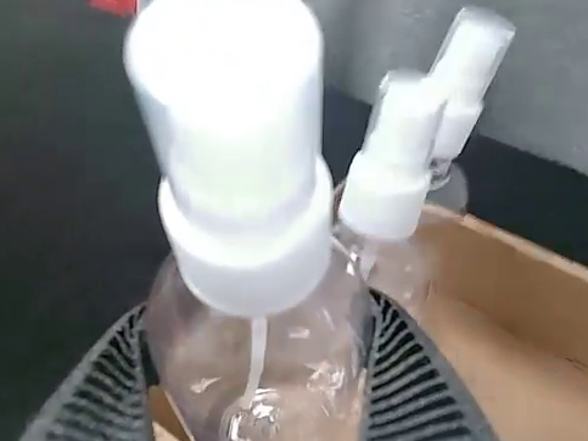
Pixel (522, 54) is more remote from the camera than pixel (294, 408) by 27 cm.
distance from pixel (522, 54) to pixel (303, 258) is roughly 35 cm
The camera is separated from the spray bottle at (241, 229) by 7 cm.
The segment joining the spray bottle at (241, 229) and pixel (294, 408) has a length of 5 cm.
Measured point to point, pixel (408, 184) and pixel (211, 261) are 9 cm apart.
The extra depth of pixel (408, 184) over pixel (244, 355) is 6 cm.
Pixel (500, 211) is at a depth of 32 cm.
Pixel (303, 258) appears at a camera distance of 8 cm.
